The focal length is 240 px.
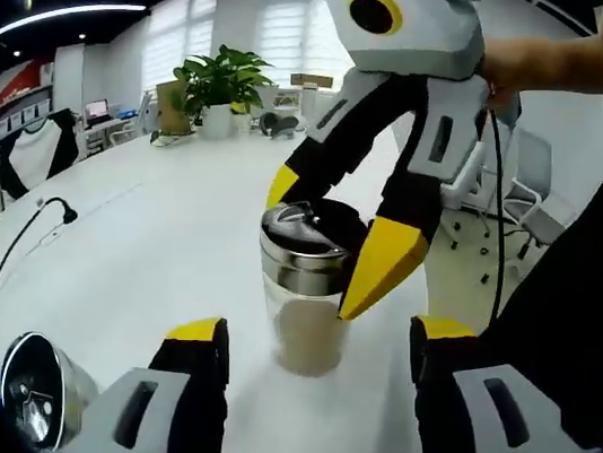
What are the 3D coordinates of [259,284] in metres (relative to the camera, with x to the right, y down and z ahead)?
(-0.044, 0.059, 0.235)

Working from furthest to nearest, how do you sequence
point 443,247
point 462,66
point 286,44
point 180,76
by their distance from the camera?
point 286,44 → point 443,247 → point 180,76 → point 462,66

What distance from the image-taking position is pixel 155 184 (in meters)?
0.438

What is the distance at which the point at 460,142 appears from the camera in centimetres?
7.7

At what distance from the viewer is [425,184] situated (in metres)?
0.082

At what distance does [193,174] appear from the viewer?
0.492 m

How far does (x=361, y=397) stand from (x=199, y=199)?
37.7 centimetres

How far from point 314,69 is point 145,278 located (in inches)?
94.45

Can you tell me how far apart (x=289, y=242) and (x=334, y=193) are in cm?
34.3

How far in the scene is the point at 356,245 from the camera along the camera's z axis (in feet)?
0.329

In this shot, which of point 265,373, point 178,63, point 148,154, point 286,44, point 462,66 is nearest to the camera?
point 462,66

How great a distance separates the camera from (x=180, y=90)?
0.711 meters

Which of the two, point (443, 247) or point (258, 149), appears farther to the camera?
point (443, 247)

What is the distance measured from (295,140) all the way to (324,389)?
786 millimetres

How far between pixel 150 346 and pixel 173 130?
917 millimetres

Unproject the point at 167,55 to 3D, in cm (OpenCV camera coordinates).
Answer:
(-203.4, -242.3, 238.4)

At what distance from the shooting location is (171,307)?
0.196 m

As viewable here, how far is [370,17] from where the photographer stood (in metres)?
0.073

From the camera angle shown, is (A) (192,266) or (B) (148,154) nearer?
(A) (192,266)

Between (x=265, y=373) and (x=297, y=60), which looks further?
(x=297, y=60)

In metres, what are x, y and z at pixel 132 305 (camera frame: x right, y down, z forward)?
(-0.174, 0.082, 0.188)

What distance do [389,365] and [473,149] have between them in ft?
0.547

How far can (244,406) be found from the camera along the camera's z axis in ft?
0.422
